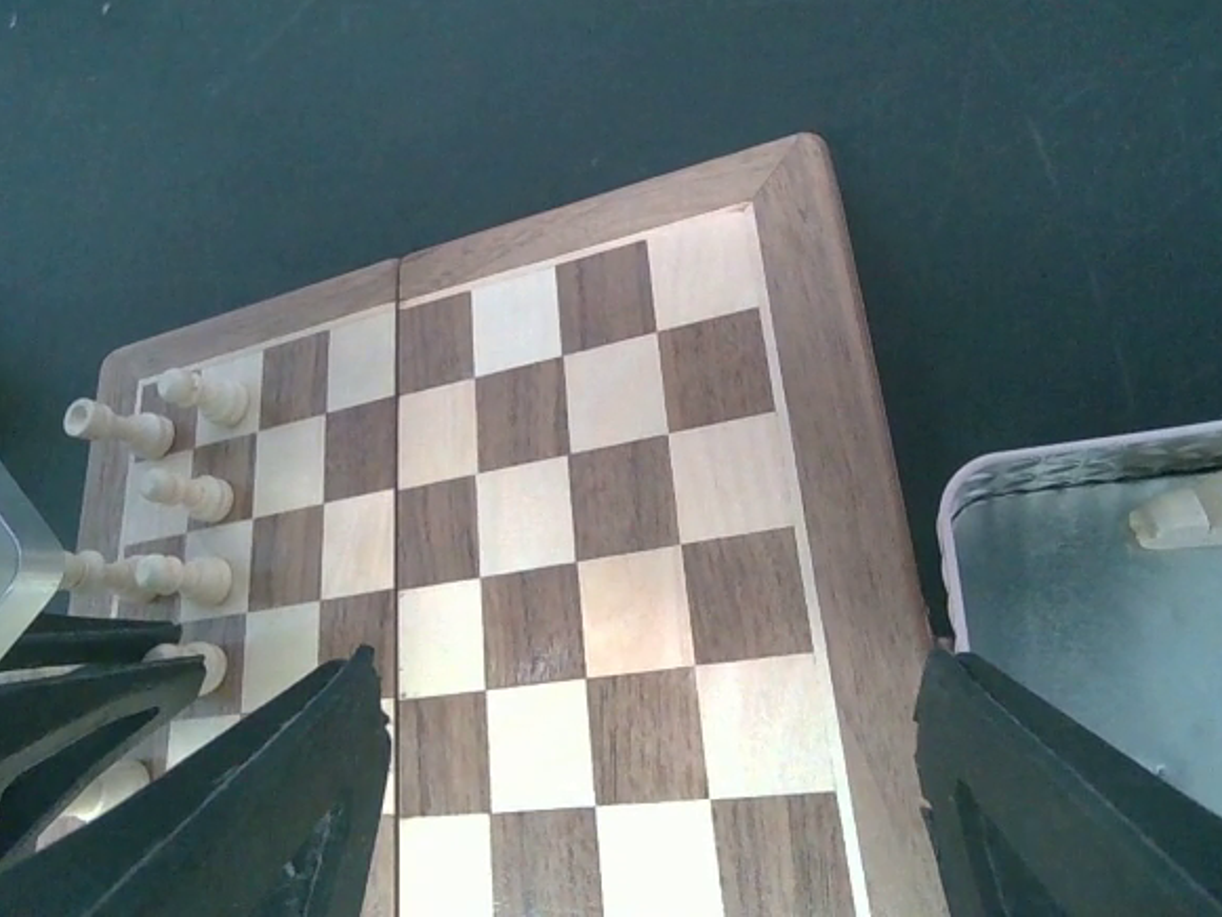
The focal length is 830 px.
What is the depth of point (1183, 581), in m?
0.188
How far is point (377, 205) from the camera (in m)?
0.326
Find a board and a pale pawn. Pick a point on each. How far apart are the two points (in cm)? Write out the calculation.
Board: pixel (520, 470), depth ≈ 23.8 cm
Pale pawn: pixel (221, 400), depth ≈ 27.9 cm
Gap across the image ≈ 10.9 cm
Depth gap = 27.9 - 23.8 = 4.1 cm
Straight-line distance = √(gap across the image² + depth gap²) = √(10.9² + 4.1²) = 11.6 cm
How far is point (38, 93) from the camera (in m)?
0.452
